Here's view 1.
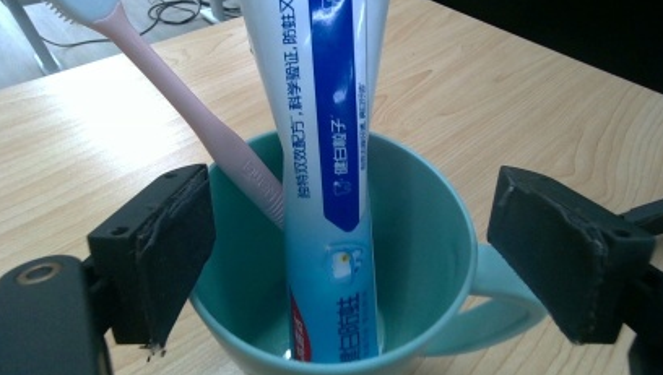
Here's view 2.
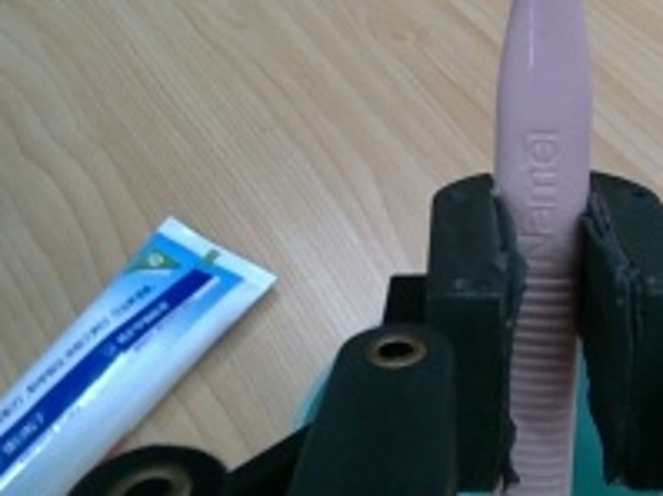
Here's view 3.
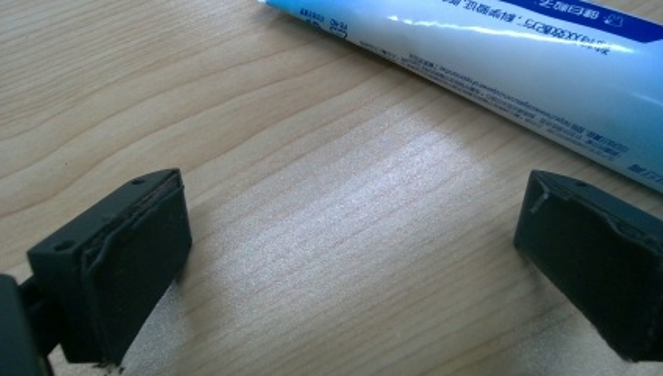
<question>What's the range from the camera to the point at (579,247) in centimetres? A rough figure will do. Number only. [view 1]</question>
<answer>7</answer>
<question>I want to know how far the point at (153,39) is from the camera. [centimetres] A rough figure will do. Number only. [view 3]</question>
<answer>13</answer>
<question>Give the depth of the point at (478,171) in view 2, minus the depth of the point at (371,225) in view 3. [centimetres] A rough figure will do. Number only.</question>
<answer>23</answer>
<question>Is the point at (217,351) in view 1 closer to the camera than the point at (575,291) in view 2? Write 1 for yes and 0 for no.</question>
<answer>0</answer>
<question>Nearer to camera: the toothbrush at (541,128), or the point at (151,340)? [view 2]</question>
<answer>toothbrush at (541,128)</answer>
